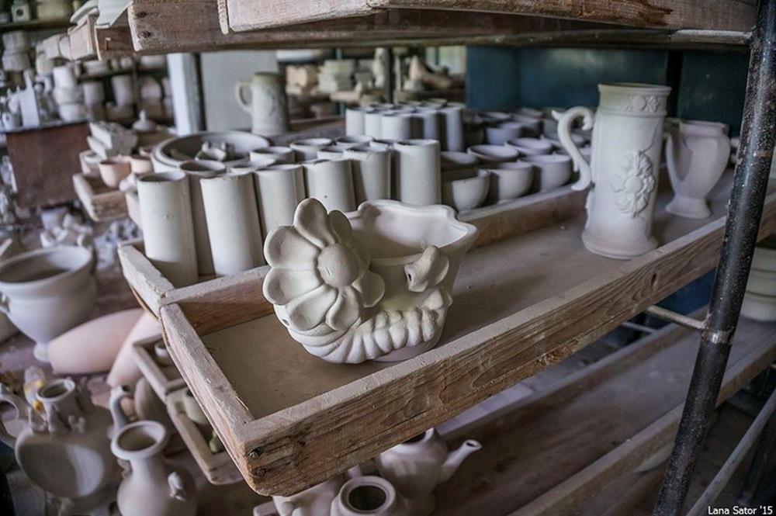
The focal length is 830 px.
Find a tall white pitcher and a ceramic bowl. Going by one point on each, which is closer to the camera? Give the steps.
Tall white pitcher: at (619, 167), depth ~ 113.6 cm
Ceramic bowl: at (509, 180), depth ~ 127.9 cm
Comparison: 113.6 < 127.9
Closer: tall white pitcher
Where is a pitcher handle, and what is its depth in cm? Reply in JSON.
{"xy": [570, 144], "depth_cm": 117.7}
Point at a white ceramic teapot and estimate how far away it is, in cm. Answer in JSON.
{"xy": [422, 463], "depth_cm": 120.7}
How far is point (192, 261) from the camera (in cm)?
108.8
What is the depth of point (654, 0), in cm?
84.4
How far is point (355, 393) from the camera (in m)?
0.807
